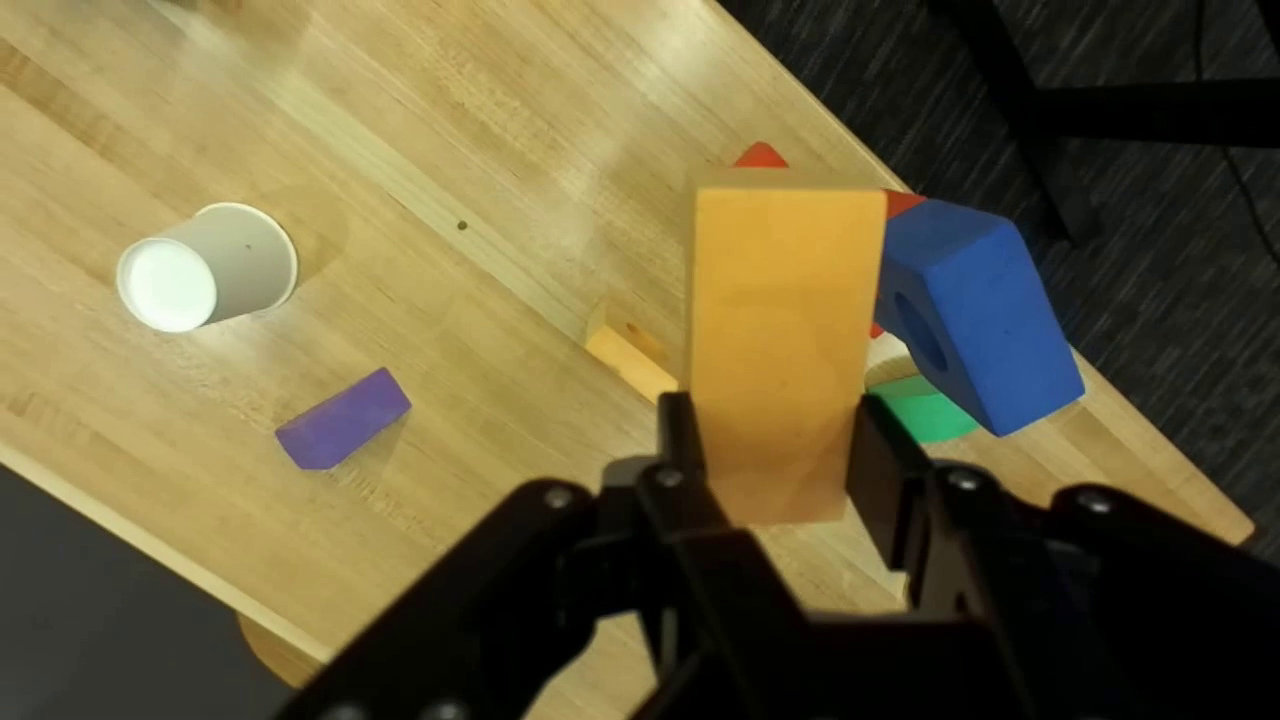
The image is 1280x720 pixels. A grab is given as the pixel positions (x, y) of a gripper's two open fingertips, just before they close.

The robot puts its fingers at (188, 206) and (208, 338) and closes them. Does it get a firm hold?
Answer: Yes

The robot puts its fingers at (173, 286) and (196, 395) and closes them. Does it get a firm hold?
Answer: No

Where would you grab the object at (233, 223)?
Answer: [[169, 209], [240, 330]]

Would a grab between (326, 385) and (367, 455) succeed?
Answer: Yes

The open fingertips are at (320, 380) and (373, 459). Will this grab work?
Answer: Yes

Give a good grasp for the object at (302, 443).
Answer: [[309, 396], [358, 457]]

